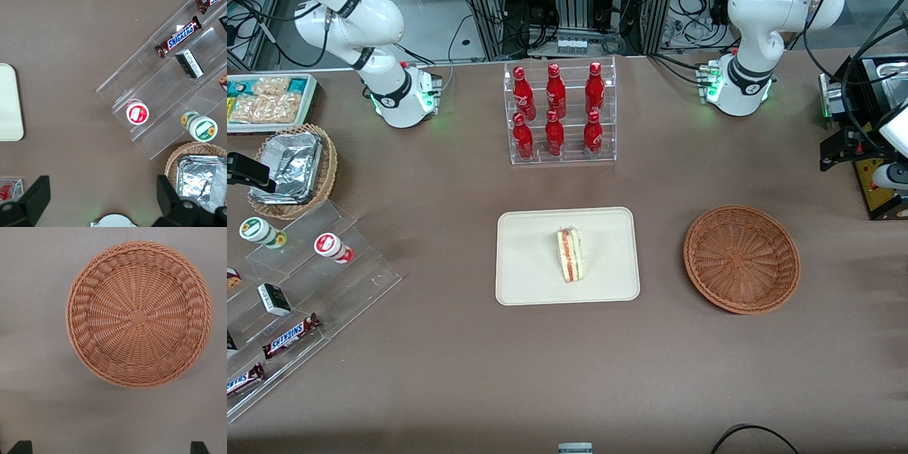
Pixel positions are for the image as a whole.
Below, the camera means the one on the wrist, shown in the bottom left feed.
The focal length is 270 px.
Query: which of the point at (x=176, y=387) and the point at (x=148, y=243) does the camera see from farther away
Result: the point at (x=176, y=387)
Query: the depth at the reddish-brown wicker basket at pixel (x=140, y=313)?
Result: 0.575 m
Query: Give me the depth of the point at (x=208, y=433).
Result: 0.637 m
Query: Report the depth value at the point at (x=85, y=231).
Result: 0.564 m
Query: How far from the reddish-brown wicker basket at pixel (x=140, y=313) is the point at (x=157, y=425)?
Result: 0.279 m
